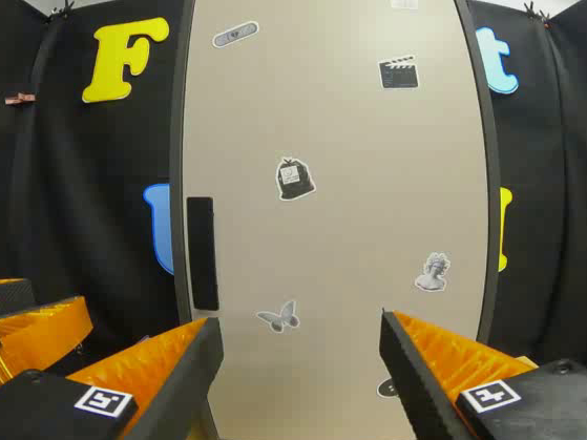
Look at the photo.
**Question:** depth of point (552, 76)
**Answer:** 0.833m

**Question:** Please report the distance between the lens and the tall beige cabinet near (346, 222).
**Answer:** 0.355m

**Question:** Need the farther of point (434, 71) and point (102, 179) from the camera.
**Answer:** point (102, 179)

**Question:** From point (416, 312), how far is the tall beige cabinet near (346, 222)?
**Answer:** 0.146m

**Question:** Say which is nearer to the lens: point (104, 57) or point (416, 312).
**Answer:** point (416, 312)

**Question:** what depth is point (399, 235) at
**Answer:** 0.351m

